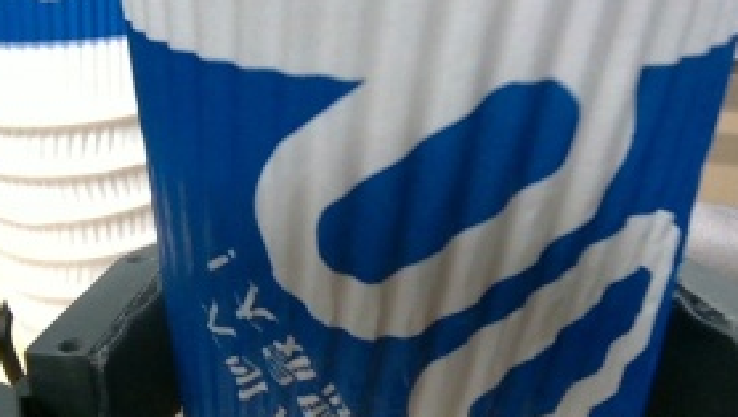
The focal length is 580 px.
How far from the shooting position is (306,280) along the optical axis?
0.172ft

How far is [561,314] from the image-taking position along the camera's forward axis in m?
0.06

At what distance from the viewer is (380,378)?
2.15 inches

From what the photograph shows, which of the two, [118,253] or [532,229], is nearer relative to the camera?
[532,229]

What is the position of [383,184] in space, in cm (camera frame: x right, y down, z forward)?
(0.1, -0.2, 4.8)

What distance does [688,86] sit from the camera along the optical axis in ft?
0.17

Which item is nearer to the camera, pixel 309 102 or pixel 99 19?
pixel 309 102

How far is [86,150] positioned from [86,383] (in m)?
0.13

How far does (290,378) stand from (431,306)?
0.054 feet

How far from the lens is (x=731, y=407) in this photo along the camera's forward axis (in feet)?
0.22

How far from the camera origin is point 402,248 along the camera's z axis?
0.05m

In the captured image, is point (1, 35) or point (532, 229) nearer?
point (532, 229)

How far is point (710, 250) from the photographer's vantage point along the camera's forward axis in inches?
76.00

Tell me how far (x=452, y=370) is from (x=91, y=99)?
0.510 ft

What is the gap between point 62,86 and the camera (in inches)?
6.59

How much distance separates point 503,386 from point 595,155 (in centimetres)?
2.4

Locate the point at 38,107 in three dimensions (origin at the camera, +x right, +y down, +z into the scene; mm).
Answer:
(-97, -29, 167)

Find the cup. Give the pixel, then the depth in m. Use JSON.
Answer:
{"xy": [428, 256], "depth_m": 0.050}
